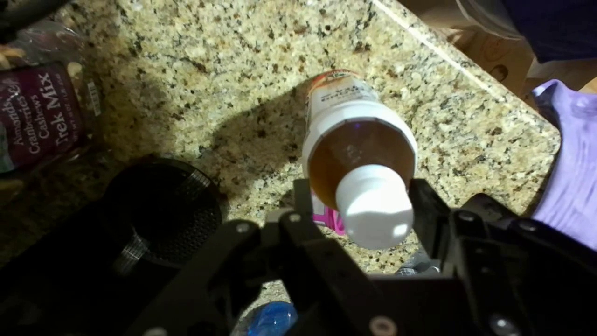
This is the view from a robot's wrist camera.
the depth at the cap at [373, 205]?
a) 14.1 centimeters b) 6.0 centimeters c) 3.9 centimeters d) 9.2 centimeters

a)

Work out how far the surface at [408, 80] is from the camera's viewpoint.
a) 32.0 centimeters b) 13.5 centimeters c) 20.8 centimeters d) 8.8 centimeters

a)

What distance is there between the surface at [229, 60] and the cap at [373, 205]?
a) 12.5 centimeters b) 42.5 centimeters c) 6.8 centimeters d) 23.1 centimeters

d)

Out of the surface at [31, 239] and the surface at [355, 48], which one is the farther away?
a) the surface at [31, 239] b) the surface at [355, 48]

a)

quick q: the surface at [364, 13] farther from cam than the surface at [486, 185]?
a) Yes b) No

b)

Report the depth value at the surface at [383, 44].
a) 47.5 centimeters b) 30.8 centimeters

b)

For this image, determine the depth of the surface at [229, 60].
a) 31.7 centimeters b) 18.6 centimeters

a)

